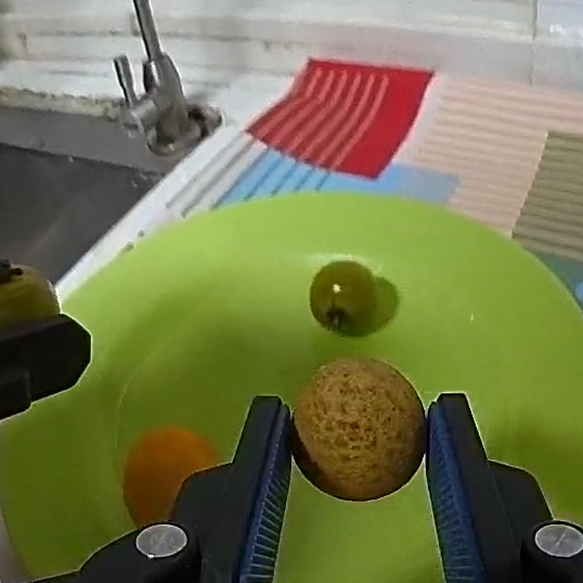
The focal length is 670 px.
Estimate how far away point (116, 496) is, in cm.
20.6
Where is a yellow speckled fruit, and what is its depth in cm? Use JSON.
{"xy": [1, 293], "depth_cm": 14.6}
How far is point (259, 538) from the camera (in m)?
0.081
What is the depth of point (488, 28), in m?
0.392
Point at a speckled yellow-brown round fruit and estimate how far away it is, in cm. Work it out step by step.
Pixel: (357, 415)
Opposite edges: (354, 358), (365, 499)
Apparent size = sqrt((365 - 354)**2 + (499 - 358)**2) = 141 px
Actual size ~ 2.5 cm
Depth = focal length * actual size / apparent size = 670 * 2.5 / 141 = 11.9 cm
